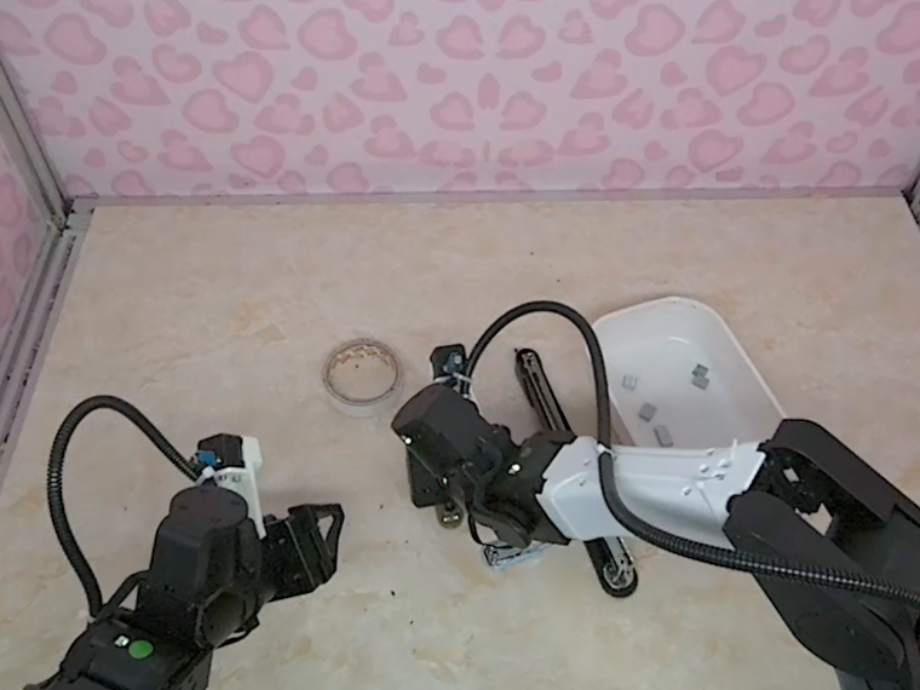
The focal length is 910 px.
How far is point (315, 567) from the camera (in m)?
0.753
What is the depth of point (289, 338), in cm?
109.4
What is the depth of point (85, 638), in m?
0.614
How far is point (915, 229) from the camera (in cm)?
121.4
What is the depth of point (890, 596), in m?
0.508
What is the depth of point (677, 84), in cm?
113.3
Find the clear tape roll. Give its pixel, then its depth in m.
(360, 371), 1.056 m
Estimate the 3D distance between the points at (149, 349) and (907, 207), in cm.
100.9
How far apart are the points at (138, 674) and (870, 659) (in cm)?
45.1
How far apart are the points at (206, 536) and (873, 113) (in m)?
0.979
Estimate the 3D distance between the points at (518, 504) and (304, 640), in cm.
30.9
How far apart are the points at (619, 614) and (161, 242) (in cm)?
72.4
